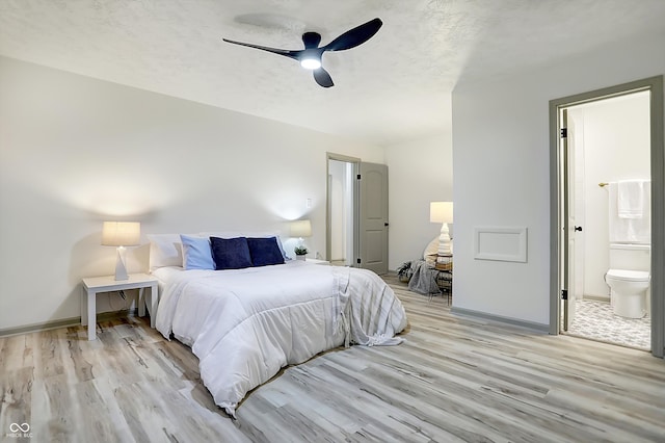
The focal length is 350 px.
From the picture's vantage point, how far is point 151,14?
245 centimetres

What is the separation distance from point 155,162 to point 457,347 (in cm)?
371

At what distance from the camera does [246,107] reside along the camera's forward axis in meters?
4.54

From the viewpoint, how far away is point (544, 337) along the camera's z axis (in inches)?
124

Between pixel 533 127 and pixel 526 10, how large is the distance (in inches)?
49.3

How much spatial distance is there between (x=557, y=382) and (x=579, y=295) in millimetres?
2999

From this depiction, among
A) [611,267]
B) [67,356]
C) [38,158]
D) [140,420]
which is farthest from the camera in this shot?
[611,267]

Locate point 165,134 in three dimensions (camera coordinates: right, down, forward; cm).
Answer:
(-196, -102, 409)

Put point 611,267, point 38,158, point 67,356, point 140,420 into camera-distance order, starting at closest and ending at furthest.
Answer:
point 140,420, point 67,356, point 38,158, point 611,267

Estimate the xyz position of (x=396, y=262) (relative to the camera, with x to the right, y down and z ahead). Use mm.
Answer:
(1232, 791, 6699)

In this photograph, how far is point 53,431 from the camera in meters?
1.75

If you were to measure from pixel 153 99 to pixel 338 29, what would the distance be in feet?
8.13

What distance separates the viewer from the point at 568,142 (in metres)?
3.38

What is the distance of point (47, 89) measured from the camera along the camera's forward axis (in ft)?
10.9

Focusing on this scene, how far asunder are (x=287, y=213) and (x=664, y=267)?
420cm

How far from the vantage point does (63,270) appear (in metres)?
3.44

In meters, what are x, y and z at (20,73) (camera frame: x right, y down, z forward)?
(-2.88, -1.37, 3.21)

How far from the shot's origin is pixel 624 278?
3.69 metres

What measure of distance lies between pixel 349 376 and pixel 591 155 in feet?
14.5

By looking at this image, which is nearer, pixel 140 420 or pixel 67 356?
pixel 140 420

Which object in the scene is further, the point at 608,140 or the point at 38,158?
the point at 608,140

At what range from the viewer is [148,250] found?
13.1 ft

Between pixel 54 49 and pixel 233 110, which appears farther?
pixel 233 110
